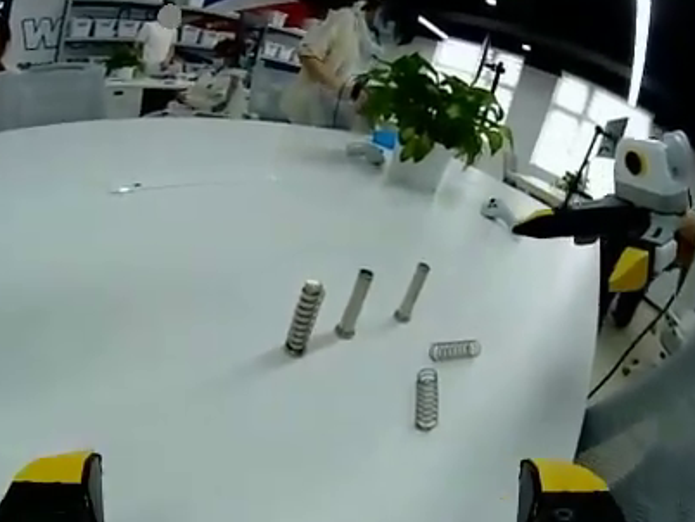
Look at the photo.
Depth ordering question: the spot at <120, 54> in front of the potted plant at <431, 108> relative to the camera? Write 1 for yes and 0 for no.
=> 0
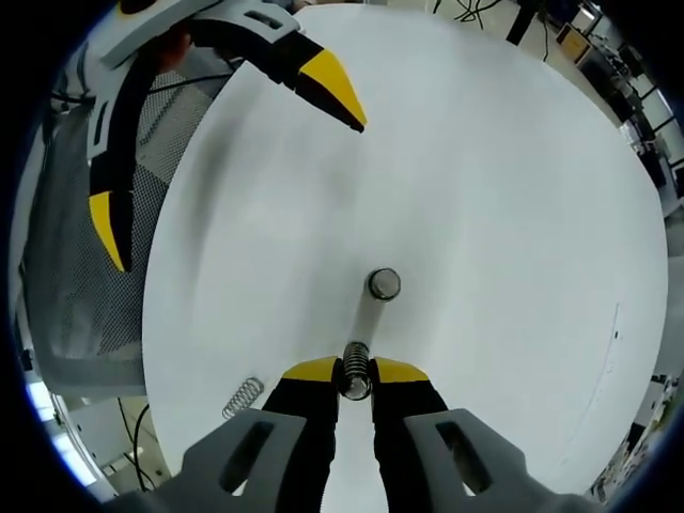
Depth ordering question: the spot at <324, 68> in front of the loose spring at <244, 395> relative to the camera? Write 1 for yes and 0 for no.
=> 1
